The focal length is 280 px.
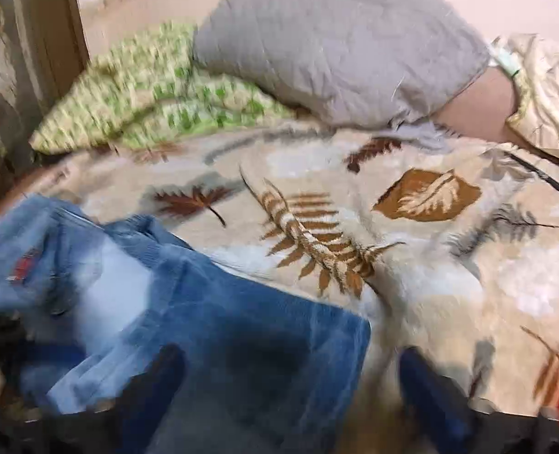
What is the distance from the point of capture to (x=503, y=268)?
0.681ft

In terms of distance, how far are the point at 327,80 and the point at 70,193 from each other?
1.559ft

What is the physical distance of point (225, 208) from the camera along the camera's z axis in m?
0.31

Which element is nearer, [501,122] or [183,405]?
[183,405]

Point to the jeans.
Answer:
[238, 332]

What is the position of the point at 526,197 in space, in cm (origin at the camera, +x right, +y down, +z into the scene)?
(32.8, -5.4, 27.0)

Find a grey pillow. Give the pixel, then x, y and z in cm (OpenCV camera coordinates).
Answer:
(339,47), at (9.2, -29.6, 38.4)

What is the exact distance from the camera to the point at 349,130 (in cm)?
41.7

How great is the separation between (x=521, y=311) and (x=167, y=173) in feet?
1.52

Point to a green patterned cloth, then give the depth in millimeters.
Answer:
(156, 92), 484 millimeters

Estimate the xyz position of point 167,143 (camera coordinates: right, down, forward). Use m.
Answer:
(-0.209, -0.162, 0.487)

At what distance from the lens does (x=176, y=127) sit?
49.8cm

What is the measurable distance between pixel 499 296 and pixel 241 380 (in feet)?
0.73

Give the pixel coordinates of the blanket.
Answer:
[445,272]

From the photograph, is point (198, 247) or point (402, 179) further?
point (402, 179)

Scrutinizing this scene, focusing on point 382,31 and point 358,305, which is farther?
point 382,31

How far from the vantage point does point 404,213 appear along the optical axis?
274 mm

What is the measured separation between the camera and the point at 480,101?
1.347 ft

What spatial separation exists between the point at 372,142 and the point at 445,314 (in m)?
0.32

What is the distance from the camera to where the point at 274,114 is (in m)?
0.50

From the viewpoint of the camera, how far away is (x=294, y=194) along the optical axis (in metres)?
0.32
